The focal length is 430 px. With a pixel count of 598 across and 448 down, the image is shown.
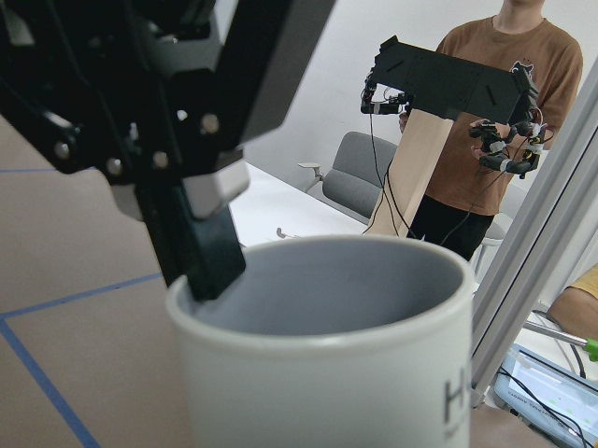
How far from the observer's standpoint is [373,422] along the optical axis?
0.12 meters

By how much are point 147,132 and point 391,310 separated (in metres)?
0.11

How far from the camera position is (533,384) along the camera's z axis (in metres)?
0.78

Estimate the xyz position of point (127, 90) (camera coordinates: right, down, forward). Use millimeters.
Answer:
(-57, -44, 142)

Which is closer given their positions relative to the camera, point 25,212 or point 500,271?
point 500,271

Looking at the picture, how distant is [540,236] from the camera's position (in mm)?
477

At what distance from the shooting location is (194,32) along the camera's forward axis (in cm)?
14.2

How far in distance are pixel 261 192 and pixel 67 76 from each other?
4.110 feet

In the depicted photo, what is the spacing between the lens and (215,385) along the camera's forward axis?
12.5cm

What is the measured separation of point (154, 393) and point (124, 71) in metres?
0.38

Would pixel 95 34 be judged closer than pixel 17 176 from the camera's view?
Yes

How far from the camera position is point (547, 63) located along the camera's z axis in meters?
1.43

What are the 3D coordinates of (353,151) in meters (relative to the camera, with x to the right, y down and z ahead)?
(0.309, -0.411, 2.500)

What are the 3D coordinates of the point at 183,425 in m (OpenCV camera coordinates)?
(-0.111, 0.193, 0.410)

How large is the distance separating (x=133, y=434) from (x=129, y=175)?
323 mm

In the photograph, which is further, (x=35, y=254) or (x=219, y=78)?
(x=35, y=254)

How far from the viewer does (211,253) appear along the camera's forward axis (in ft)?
0.51

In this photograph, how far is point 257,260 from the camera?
6.40 inches

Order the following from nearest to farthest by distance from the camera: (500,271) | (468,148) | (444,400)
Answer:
(444,400), (500,271), (468,148)

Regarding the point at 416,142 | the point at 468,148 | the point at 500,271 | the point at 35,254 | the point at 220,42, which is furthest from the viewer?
the point at 468,148

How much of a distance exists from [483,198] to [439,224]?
0.17 meters

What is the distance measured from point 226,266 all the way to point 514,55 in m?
1.62

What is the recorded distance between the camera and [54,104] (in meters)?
0.16
